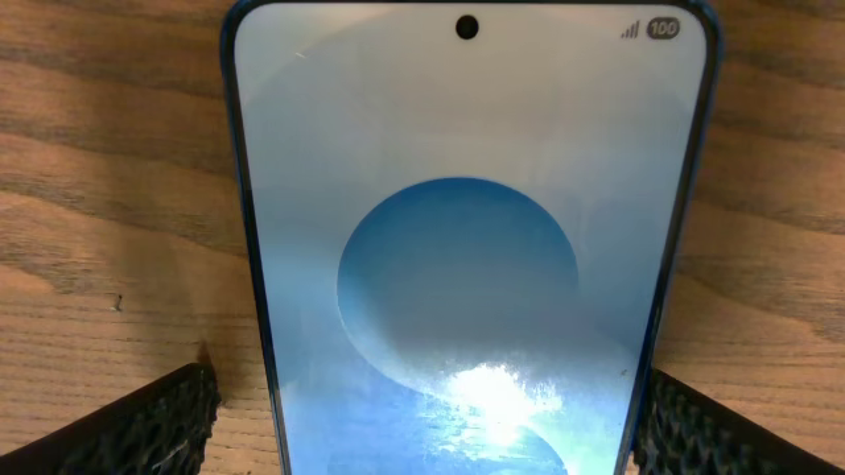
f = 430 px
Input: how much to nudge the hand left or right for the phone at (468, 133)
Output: right 8 millimeters
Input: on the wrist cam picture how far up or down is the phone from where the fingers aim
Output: up 57 millimeters
